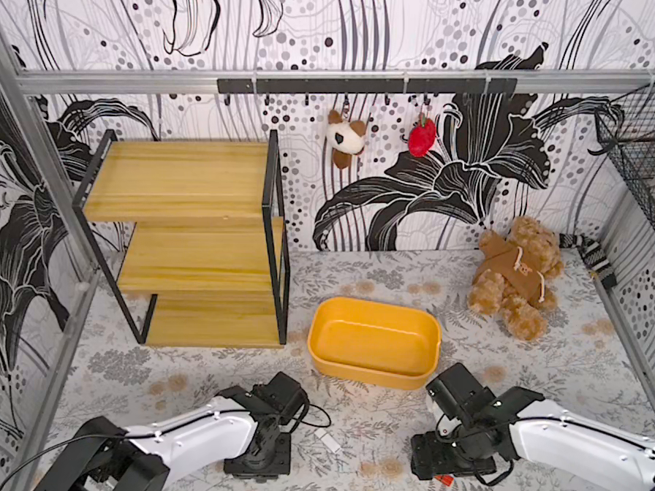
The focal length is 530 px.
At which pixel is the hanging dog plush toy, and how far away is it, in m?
(346, 136), 0.959 m
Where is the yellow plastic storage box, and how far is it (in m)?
(381, 343), 1.074 m
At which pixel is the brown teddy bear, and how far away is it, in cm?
(519, 269), 107.7 cm
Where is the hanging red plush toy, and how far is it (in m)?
(422, 135), 0.958 m
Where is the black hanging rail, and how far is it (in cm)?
(226, 85), 92.3 cm
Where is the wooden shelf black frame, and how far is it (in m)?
(208, 218), 0.811 m
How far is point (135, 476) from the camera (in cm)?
46.4
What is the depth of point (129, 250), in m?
1.008
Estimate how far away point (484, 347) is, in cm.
107.2
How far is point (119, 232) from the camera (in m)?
1.230
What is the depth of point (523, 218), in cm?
120.0
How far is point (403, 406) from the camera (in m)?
0.991
